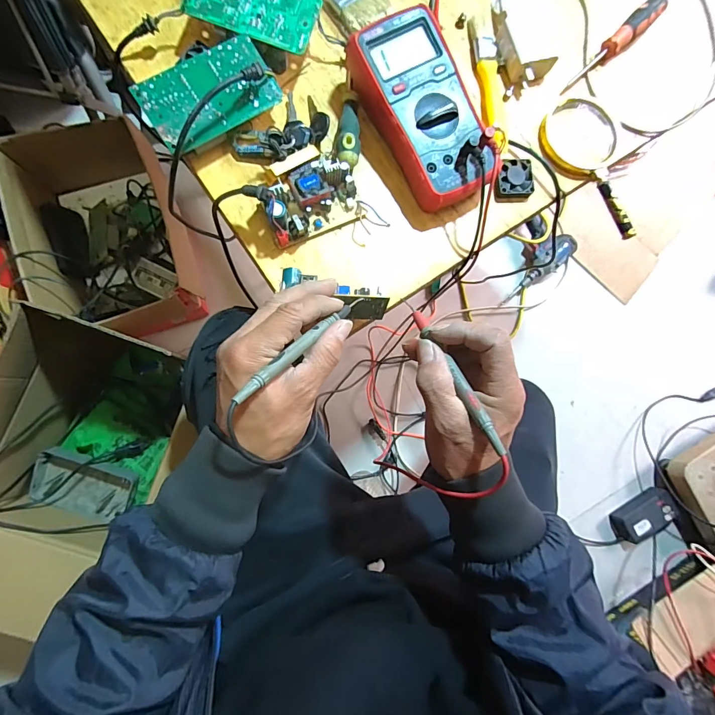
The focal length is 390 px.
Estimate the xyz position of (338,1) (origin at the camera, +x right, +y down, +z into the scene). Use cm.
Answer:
(-2.1, -38.2, 41.7)

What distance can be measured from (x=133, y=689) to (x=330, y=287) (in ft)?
0.985

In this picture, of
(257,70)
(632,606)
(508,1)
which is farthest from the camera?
(632,606)

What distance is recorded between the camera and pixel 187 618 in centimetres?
25.1

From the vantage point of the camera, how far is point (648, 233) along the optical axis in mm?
1053

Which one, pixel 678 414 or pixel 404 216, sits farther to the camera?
pixel 678 414

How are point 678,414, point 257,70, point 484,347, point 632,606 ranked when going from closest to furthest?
point 484,347 < point 257,70 < point 632,606 < point 678,414

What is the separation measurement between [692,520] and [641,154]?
935mm

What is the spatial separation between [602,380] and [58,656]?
1.117 metres

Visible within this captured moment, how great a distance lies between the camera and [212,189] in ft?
1.273

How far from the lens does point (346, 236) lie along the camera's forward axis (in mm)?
403

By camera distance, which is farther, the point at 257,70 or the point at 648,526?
the point at 648,526

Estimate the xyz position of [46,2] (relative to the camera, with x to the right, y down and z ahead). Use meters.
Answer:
(-0.481, -0.549, 0.602)

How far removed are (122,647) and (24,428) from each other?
0.517 meters

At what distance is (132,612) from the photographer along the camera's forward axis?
0.775ft

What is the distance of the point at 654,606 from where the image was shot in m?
0.783

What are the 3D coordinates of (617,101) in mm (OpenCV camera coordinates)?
(309, -305, 463)

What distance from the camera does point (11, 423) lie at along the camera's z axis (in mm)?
582

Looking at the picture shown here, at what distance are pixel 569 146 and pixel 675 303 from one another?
856 mm

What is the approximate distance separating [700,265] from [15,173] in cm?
161.3

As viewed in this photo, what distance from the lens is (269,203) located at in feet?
1.163

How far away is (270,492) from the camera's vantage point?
40.8 cm

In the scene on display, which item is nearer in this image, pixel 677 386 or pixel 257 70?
pixel 257 70
